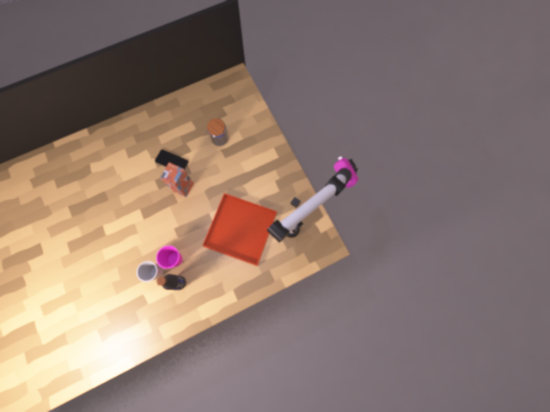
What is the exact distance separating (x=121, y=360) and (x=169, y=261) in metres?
0.418

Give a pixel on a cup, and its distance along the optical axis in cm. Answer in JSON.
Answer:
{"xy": [149, 271], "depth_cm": 135.5}

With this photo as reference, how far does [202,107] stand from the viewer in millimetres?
1572

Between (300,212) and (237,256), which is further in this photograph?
(237,256)

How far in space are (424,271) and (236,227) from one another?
134.4cm

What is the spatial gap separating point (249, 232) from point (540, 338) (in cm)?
195.4

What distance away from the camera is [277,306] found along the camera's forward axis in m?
2.026

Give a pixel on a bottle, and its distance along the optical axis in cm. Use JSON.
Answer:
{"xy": [172, 281], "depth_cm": 120.2}

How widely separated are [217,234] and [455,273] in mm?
1583

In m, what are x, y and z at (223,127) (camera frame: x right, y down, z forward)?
(-0.225, -0.341, 1.416)

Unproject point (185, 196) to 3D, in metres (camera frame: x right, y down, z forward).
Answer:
(-0.395, -0.043, 1.437)

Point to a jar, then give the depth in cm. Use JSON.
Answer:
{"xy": [217, 131], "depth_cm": 141.1}

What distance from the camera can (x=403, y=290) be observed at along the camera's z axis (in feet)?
6.752

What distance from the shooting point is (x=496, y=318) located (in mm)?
2020

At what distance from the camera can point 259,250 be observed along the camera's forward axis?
1.396 m

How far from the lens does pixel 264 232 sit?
4.648 ft

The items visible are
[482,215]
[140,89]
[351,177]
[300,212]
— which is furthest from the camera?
[482,215]

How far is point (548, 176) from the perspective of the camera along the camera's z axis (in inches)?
89.13

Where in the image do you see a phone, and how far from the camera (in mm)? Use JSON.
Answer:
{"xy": [170, 158], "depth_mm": 1495}

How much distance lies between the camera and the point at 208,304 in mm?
1341

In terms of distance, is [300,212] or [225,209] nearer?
[300,212]
